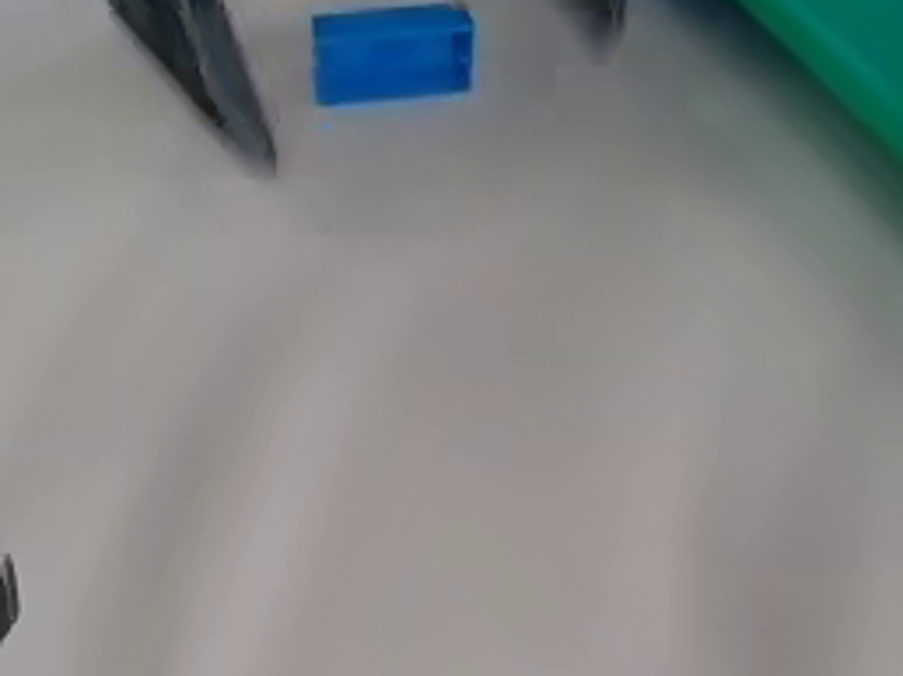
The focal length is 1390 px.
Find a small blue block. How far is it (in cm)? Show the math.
Pixel: (379, 50)
Endpoints: (316, 61), (473, 45)
Size in the image = sqrt((473 - 316)^2 + (61 - 45)^2) = 158 px
Real size: about 3.1 cm
Distance from the camera = focal length * real size / size in the image = 1390 * 3.1 / 158 = 27.3 cm
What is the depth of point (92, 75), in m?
0.28
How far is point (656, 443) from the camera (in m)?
0.23
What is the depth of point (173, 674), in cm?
19.6
